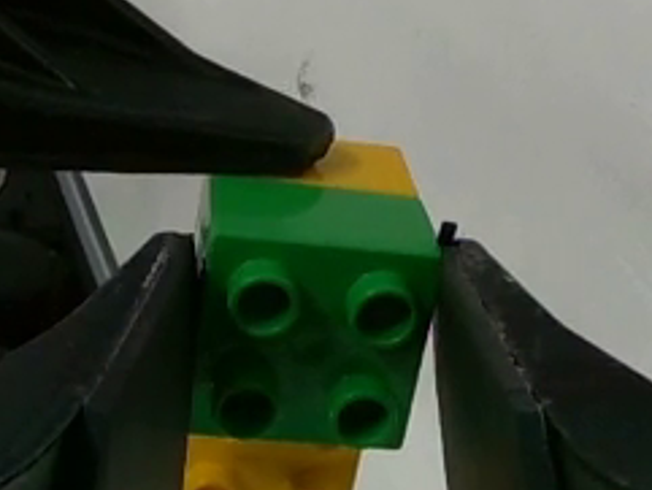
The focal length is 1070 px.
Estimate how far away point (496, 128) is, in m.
0.41
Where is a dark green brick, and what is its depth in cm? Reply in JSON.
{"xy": [317, 309], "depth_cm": 13.9}
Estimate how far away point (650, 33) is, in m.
0.38
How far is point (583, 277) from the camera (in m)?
0.37
